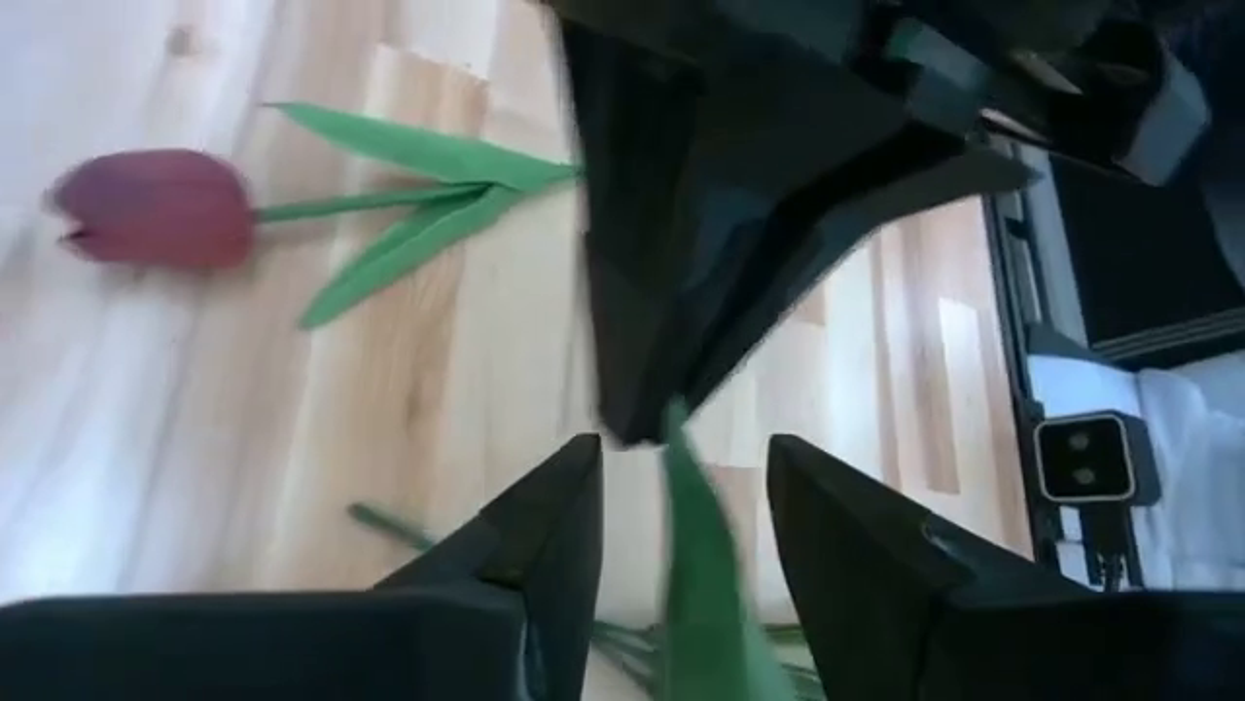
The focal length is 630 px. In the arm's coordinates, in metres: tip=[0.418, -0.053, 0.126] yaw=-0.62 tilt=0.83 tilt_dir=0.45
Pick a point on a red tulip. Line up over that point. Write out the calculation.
Red tulip: pixel (150, 207)
Going straight down, the gripper lands at: (671, 471)
Offset right in the image ≈ -0.108 m
Offset up in the image ≈ 0.075 m
Image right, in the arm's axes = (cos(yaw), sin(yaw)) = (cos(-0.62), sin(-0.62)) = (0.814, -0.581)
Image up, in the arm's axes = (-sin(yaw), cos(yaw)) = (0.581, 0.814)
Move = offset right × image right + offset up × image up = -0.108 × (0.814, -0.581) + 0.075 × (0.581, 0.814) = (-0.044, 0.124) m
Goal = tip + move = (0.418, -0.053) + (-0.044, 0.124) = (0.374, 0.071) m
Distance to move = √((-0.044)² + 0.124²) = 0.132 m
Lined up to begin with (within 0.02 m)? 0.132 ≥ 0.02, so no
